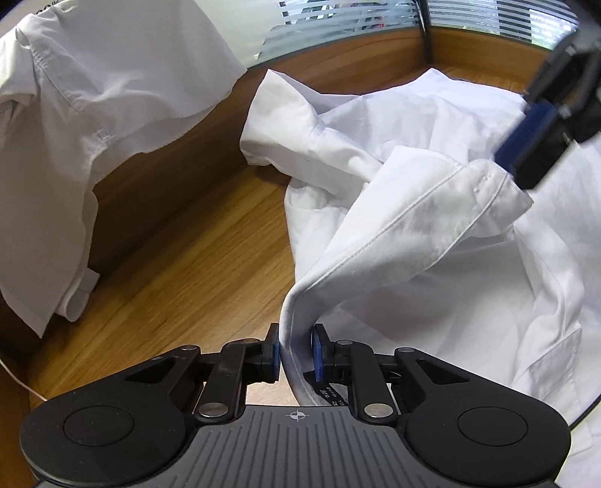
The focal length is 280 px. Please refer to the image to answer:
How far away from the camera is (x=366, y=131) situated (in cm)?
31.2

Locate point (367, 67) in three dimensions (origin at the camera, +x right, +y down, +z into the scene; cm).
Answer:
(13.3, -38.0, 46.1)

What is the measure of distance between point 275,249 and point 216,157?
0.172 m

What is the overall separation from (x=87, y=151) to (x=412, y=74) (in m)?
0.709

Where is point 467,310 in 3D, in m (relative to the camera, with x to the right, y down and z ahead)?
(0.123, 0.040, 0.179)

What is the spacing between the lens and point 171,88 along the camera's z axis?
21.9 cm

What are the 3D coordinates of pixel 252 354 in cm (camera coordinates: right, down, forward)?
(-1.7, 3.5, 9.4)

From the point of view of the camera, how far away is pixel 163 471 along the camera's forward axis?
0.036 meters

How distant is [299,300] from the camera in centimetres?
12.2

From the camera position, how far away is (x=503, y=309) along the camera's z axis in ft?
0.559

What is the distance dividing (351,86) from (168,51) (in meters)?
0.354

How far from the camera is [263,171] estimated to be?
0.363m

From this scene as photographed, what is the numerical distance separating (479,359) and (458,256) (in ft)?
0.270

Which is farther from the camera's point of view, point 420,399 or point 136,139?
point 136,139

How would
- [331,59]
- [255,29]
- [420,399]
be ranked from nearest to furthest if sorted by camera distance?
[420,399] < [255,29] < [331,59]

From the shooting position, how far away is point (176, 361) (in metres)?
0.078

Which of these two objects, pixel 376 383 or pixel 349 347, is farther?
pixel 349 347

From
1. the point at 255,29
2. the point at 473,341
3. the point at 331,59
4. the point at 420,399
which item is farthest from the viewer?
the point at 331,59

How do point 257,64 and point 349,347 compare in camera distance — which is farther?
point 257,64

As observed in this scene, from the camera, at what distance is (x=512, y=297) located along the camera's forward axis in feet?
0.566

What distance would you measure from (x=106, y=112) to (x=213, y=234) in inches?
7.11

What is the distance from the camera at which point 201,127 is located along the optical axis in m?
0.309

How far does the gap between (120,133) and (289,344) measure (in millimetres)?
222
